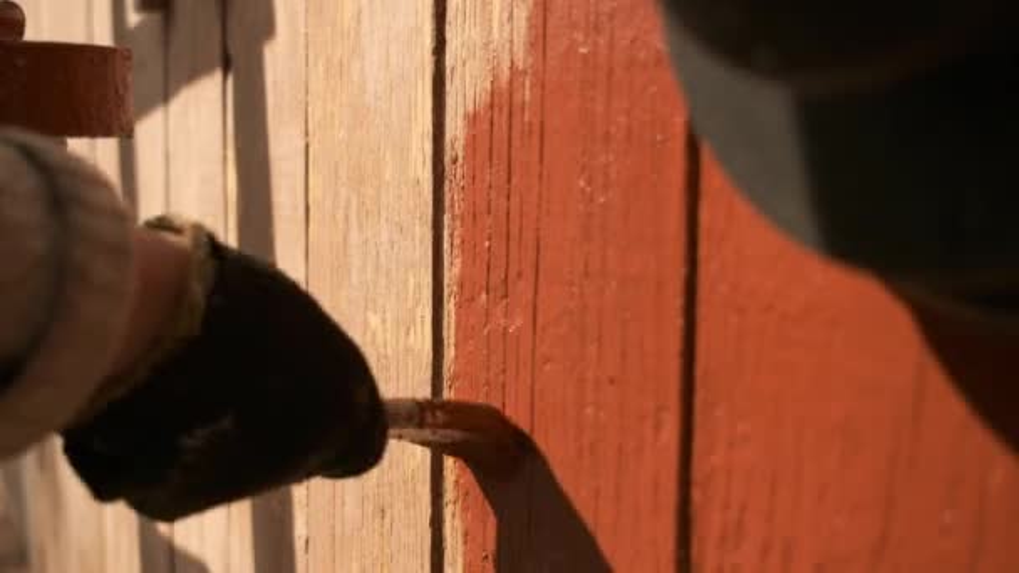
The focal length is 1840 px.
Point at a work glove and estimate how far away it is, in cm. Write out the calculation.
Pixel: (230, 396)
Edge pixels: (76, 469), (347, 339)
Size in the image = sqrt((347 - 76)^2 + (469 - 339)^2) = 301 px
Physical size: about 13.2 cm
Depth = focal length * physical size / size in the image = 1840 * 13.2 / 301 = 80.7 cm
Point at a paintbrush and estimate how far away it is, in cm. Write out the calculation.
Pixel: (460, 433)
Edge pixels: (386, 409), (527, 453)
Size in the image = sqrt((527 - 386)^2 + (453 - 409)^2) = 148 px
Physical size: about 7.2 cm
Depth = focal length * physical size / size in the image = 1840 * 7.2 / 148 = 89.5 cm
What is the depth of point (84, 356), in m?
0.703
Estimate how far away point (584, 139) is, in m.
0.826
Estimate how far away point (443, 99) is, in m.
0.949
